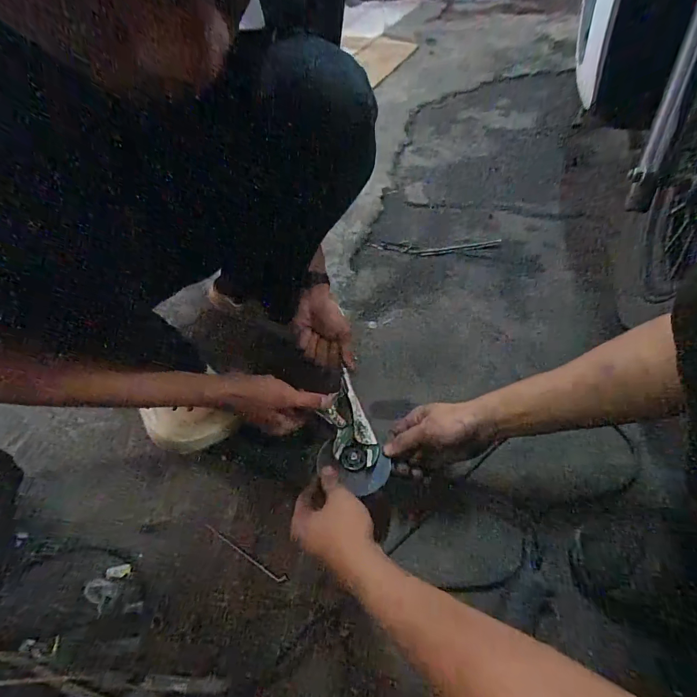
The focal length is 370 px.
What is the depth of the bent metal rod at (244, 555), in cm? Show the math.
Edges: (206, 527), (287, 580)
Actual size ≈ 12.2 cm
Size in the image = √((287 - 206)² + (580 - 527)²) = 97 px
Depth = focal length · actual size / size in the image = 370 · 12.2 / 97 = 46.5 cm
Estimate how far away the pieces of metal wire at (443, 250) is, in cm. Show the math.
Edges: (368, 246), (500, 245)
Actual size ≈ 30.0 cm
Size in the image = √((500 - 368)² + (246 - 245)²) = 132 px
Depth = focal length · actual size / size in the image = 370 · 30.0 / 132 = 84.1 cm
